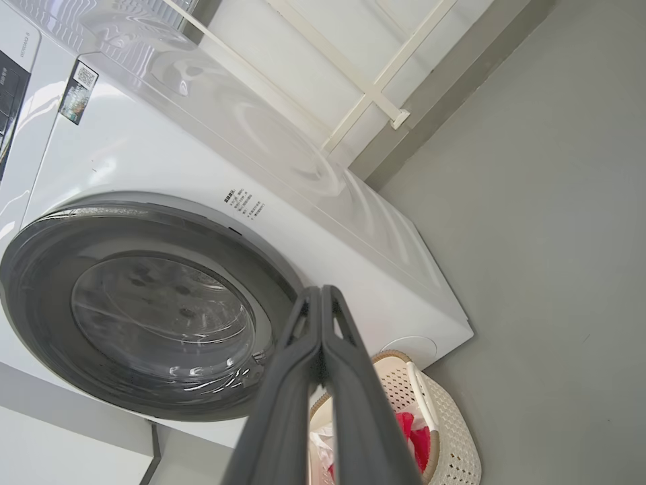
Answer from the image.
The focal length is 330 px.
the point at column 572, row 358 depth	44.7 cm
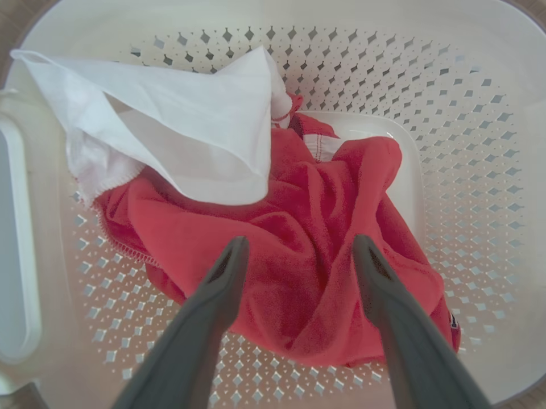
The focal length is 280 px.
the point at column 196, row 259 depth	13.2 cm
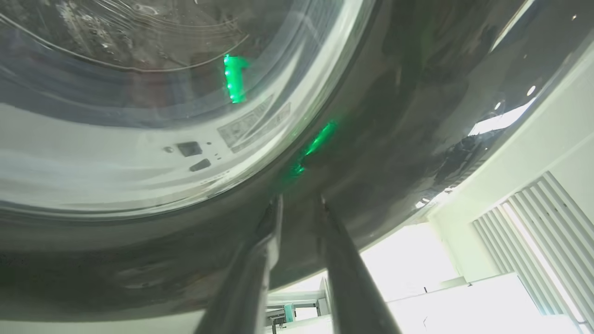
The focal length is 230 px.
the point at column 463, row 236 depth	229.4 cm
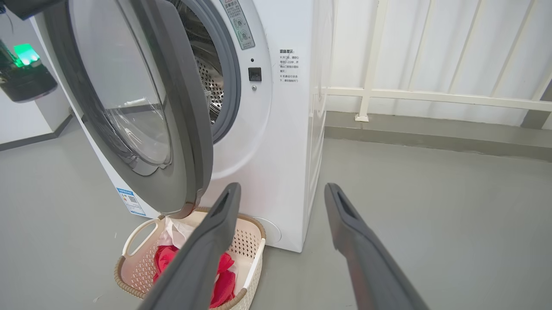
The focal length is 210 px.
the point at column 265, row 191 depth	45.4 cm
